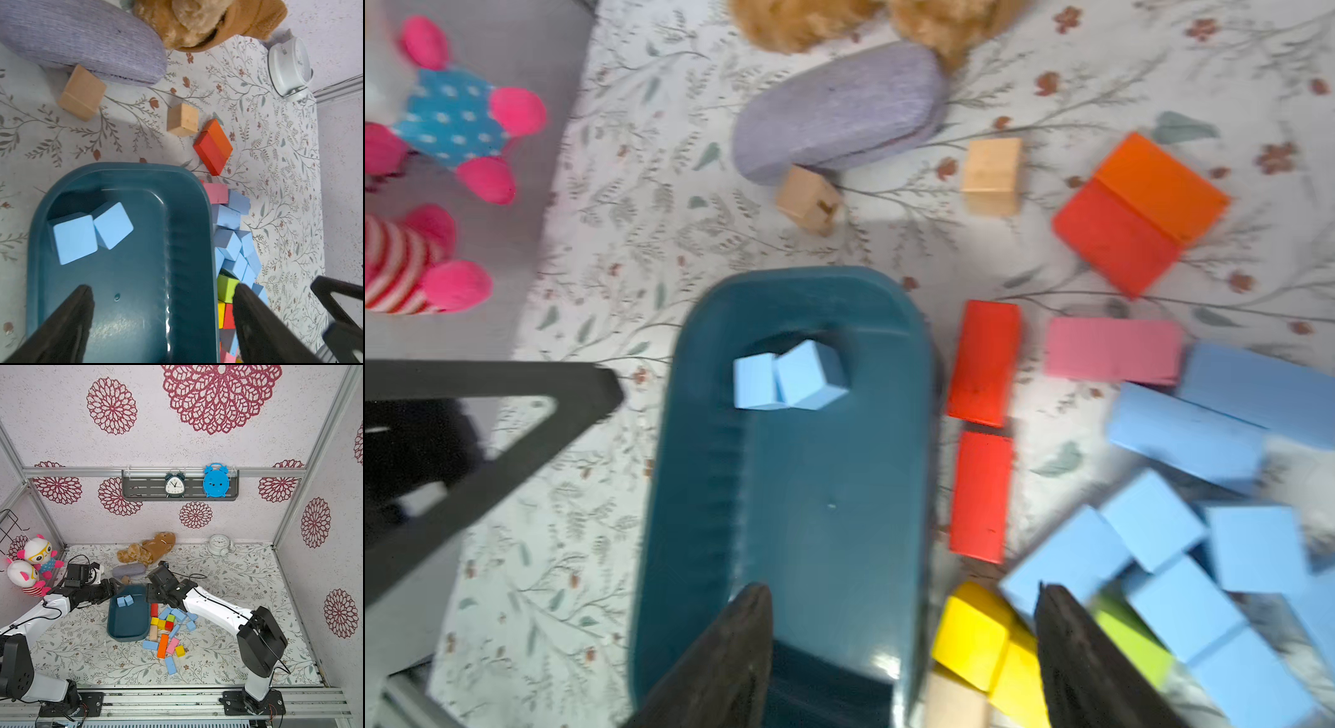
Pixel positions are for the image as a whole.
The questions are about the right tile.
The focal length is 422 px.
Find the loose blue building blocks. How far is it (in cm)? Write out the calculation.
Pixel: (1153, 519)
Edge pixels: (1123, 544), (1181, 498)
Apparent size = √((1181 − 1123)² + (544 − 498)²) = 74 px
Real size ≈ 3.0 cm
Distance = focal length × real size ÷ apparent size = 422 × 3.0 ÷ 74 = 17.1 cm
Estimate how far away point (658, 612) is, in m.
0.235
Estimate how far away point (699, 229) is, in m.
0.358
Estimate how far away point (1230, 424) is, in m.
0.191
